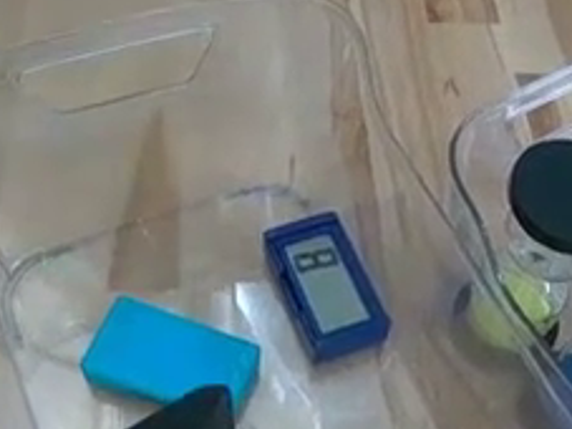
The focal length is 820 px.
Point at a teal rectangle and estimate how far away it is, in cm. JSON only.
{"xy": [167, 354], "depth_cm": 32.3}
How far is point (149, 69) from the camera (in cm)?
31.7
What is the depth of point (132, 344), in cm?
32.3
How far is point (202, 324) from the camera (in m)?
0.33
